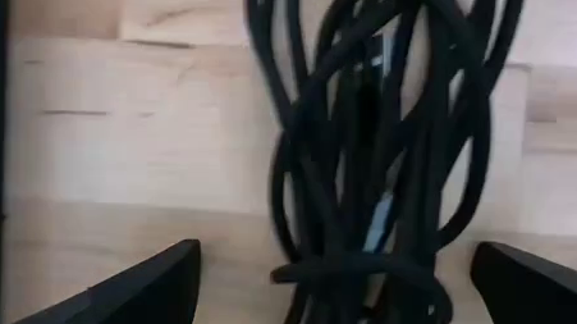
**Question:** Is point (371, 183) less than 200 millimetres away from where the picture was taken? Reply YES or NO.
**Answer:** YES

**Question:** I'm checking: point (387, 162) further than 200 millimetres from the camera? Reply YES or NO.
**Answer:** NO

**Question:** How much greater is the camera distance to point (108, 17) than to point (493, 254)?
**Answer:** The gap is 25 millimetres.

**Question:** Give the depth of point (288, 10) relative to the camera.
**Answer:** About 113 millimetres from the camera.

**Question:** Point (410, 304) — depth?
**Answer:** Point (410, 304) sits about 101 millimetres away.

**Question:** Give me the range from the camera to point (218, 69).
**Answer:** 118 millimetres, roughly.

